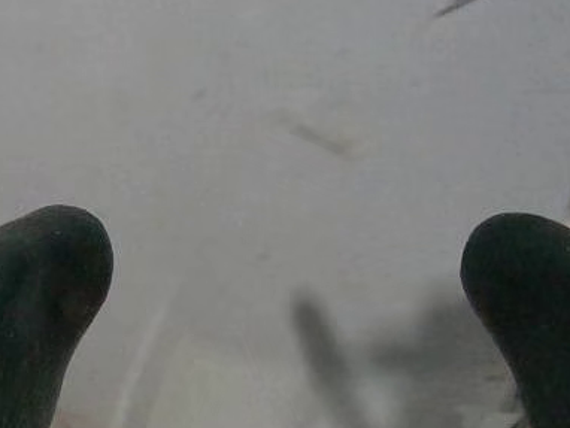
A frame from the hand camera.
### What is the direct line distance between the surface at x=175, y=239 and the surface at x=563, y=114?
The distance is about 20.2 centimetres.

### How far into the scene is the surface at x=175, y=239, counting from the camera?
Around 32.2 centimetres.

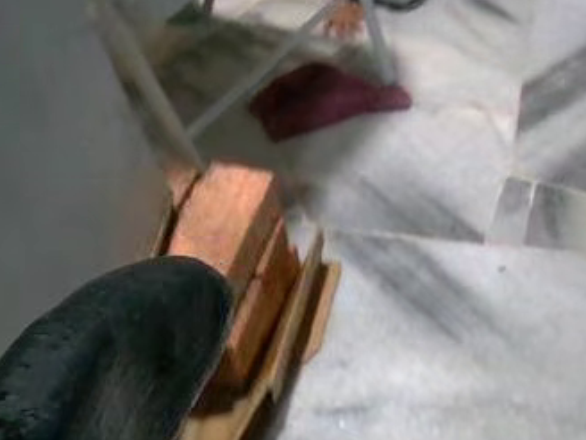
### What is the direct line distance between the surface at x=515, y=176 and the surface at x=569, y=199?
The distance is about 8.3 centimetres.

### How far into the scene is the surface at x=445, y=92, counting from the camera?
Around 114.5 centimetres.

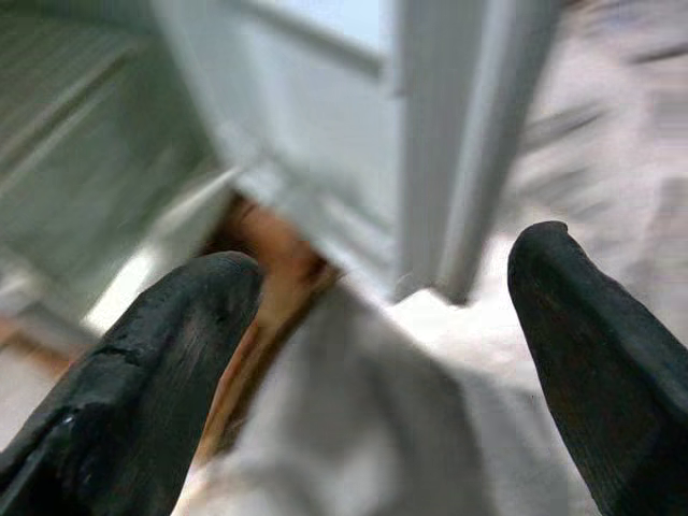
### What is the direct line distance between the surface at x=161, y=242 and the surface at x=534, y=333?
The distance is about 56.6 centimetres.

### How far into the scene is the surface at x=673, y=340, counting from the camera?
Around 6.3 centimetres.

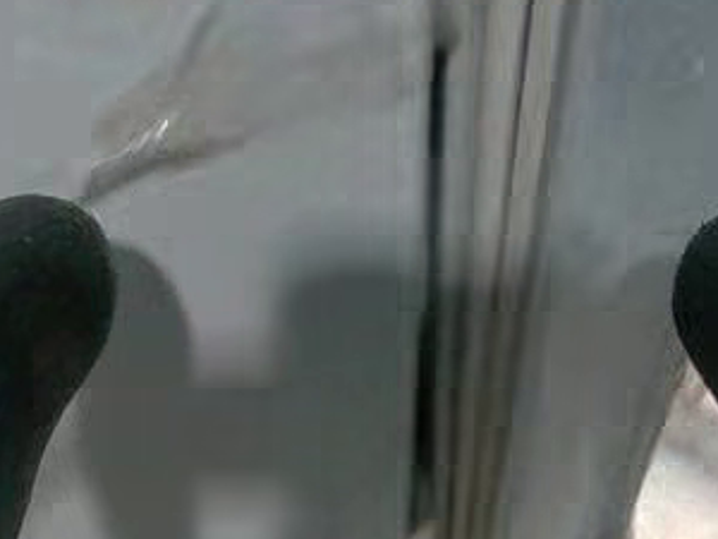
### What is the direct line distance between the surface at x=408, y=197 and the surface at x=695, y=331?
The distance is about 4.2 centimetres.

### How far into the scene is the surface at x=89, y=322, counting from the camera?
Around 9.9 centimetres.

